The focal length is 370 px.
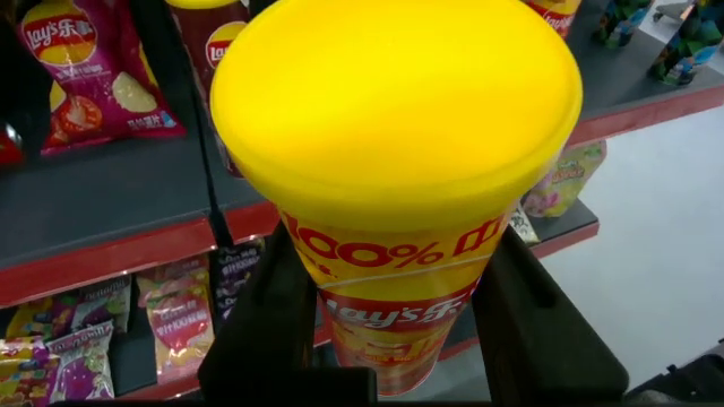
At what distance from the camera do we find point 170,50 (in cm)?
54.1

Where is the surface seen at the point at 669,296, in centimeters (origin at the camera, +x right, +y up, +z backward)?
(124.4, -34.7, -150.3)

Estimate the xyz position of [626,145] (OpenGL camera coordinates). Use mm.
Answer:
(1498, 383, -2100)

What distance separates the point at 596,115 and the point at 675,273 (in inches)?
58.93

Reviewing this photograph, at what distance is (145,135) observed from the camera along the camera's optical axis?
0.482m

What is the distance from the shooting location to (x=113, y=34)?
436mm

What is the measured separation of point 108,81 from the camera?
0.434m

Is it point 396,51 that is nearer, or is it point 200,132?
point 396,51

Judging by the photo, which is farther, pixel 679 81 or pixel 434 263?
pixel 679 81

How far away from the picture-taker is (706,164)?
2066mm

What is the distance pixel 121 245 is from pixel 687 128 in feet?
9.844

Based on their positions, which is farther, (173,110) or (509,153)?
(173,110)

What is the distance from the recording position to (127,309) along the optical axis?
731 mm

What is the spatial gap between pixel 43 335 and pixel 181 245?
54.5 cm

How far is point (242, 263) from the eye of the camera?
803 millimetres

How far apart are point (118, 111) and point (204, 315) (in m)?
0.423

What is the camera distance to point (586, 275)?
59.70 inches

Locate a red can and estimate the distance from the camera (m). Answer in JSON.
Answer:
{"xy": [397, 102], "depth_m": 0.060}
